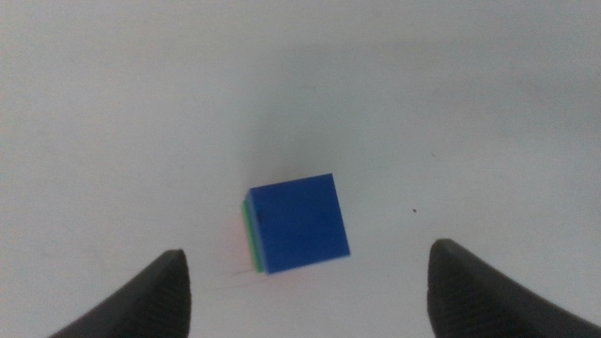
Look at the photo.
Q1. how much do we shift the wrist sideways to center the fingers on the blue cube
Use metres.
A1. Left 0.009m

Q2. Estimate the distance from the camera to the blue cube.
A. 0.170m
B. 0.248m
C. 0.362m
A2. B

